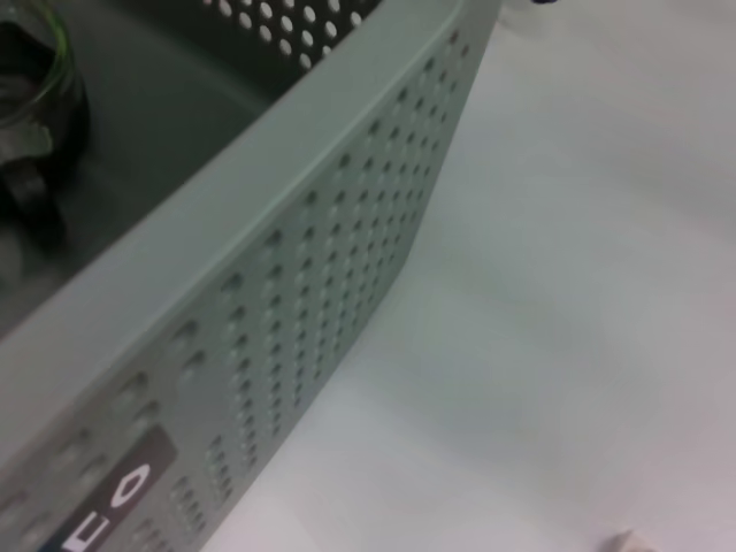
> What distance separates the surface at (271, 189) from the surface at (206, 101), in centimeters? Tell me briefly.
Approximately 22.4 centimetres.
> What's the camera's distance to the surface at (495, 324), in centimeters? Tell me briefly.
Maybe 25.7 centimetres.
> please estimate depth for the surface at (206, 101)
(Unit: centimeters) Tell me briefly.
It's 29.1 centimetres away.
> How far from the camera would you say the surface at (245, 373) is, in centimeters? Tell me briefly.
The camera is 13.7 centimetres from the surface at (245, 373).
